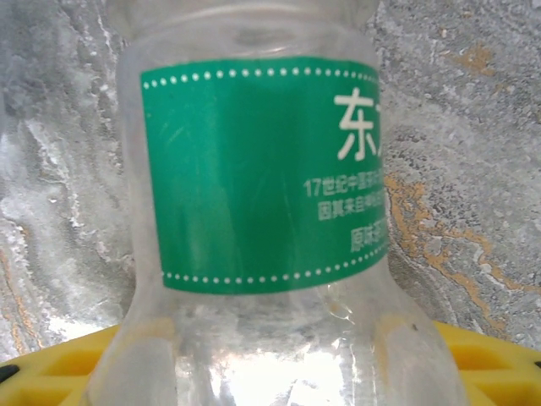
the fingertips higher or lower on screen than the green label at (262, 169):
lower
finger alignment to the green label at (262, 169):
0.3 cm to the left, 5.1 cm up
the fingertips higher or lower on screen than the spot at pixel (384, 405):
higher
